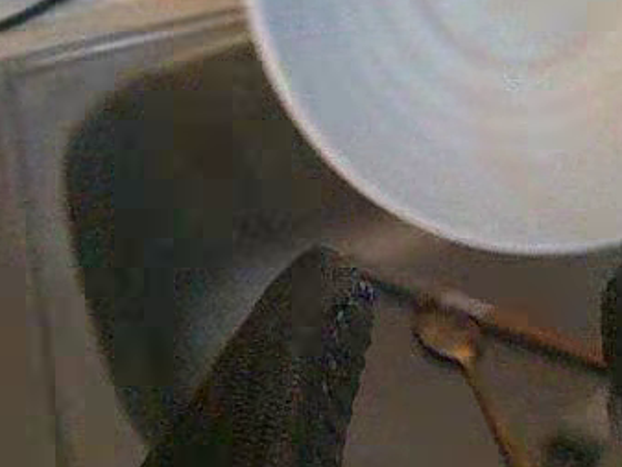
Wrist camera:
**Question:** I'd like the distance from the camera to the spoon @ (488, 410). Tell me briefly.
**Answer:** 41.9 centimetres.

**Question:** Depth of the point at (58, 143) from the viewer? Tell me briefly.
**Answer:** I'd say 35.7 centimetres.

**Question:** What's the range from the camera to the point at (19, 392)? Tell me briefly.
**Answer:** Roughly 22.4 centimetres from the viewpoint.

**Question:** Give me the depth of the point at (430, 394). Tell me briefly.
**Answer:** About 43.2 centimetres.

